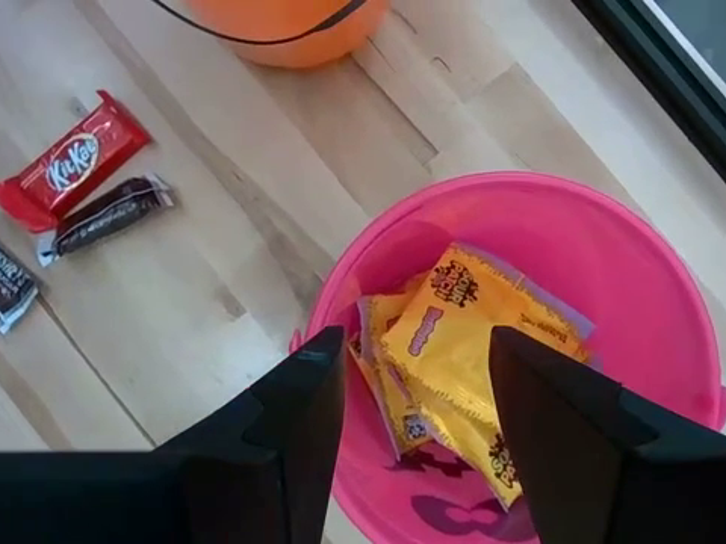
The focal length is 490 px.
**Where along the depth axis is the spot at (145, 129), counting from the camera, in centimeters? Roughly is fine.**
29 centimeters from the camera.

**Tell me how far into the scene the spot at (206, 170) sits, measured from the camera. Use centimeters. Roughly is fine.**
The spot at (206, 170) sits about 29 centimeters away.

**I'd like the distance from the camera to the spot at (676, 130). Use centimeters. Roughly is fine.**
I'd say 29 centimeters.

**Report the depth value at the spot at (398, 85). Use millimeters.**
293 millimeters from the camera.

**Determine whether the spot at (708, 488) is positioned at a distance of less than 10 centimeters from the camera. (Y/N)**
Y

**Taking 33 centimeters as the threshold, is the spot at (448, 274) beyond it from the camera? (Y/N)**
N

